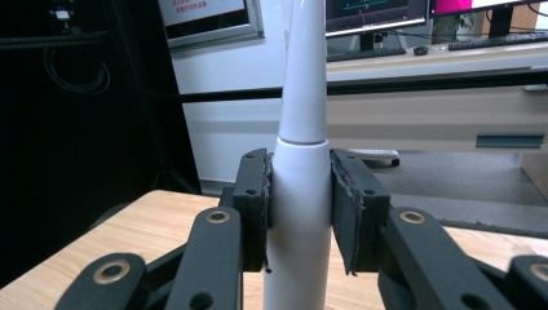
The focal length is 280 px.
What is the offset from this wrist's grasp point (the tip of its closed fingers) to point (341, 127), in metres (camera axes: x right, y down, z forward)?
(0.332, -0.144, 1.287)

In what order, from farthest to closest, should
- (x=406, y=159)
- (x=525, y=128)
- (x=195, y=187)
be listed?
1. (x=406, y=159)
2. (x=195, y=187)
3. (x=525, y=128)

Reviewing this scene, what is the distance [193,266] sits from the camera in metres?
0.051

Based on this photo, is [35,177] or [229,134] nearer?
[35,177]

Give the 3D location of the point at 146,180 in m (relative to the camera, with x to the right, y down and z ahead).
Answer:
(-0.700, 0.141, 1.548)

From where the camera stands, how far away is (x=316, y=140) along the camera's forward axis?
82 millimetres

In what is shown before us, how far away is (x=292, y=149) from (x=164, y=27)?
1.502 m

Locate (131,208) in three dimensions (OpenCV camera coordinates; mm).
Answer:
(-311, 118, 611)

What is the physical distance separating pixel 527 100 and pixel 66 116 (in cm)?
183.0

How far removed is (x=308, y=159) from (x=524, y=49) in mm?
1354

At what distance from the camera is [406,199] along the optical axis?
145.6cm

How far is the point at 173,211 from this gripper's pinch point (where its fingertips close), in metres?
0.524

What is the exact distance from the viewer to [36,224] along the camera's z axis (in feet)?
3.604

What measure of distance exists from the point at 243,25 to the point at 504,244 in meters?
1.274

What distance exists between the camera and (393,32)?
1685mm

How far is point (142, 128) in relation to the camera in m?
1.421

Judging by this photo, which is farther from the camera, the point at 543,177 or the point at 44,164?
the point at 543,177

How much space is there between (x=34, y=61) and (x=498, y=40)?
6.403 feet

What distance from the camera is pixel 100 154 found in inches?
51.72

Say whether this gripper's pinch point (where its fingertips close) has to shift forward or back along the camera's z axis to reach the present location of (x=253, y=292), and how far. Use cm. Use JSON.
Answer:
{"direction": "forward", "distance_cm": 24.6}

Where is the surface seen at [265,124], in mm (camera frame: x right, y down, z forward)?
(-42, -164, 1530)

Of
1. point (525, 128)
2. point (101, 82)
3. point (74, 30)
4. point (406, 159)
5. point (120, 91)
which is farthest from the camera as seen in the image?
point (406, 159)

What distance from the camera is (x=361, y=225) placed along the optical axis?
6.9 centimetres

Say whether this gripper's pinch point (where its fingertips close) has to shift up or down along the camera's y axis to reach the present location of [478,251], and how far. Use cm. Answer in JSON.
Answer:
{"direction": "down", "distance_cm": 12.1}

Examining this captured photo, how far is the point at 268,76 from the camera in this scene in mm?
1376

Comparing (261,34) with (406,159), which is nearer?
(261,34)

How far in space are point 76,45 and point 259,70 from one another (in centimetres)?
80.2
